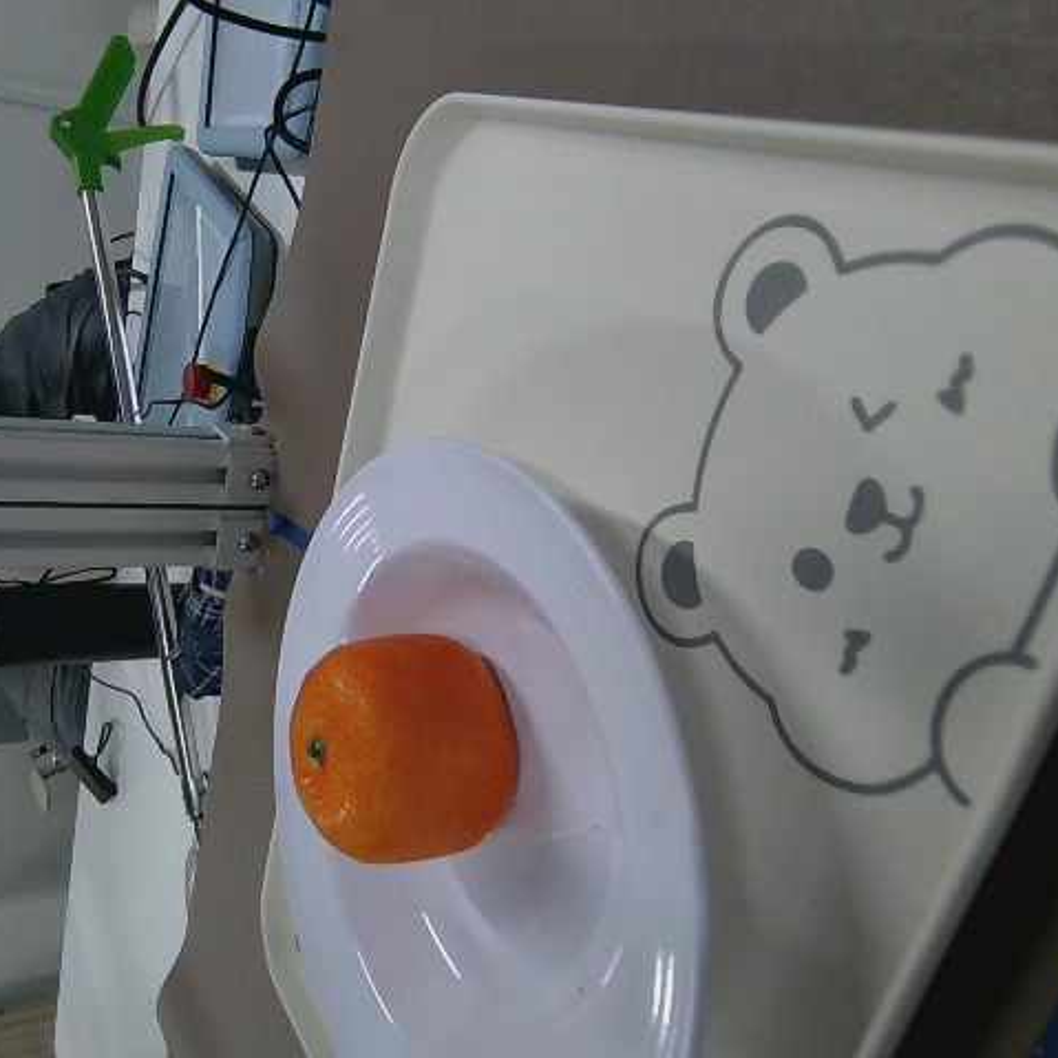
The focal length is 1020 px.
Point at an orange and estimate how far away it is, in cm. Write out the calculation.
Location: (403, 743)
Edge pixels: (389, 636), (417, 860)
Span in pixels = √((417 - 389)² + (860 - 636)²) = 226 px
True span ≈ 6.6 cm
Distance from the camera = focal length · true span / span in pixels = 1020 · 6.6 / 226 = 29.8 cm
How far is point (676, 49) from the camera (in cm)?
25.9
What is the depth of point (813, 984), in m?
0.22
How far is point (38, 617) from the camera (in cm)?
90.0
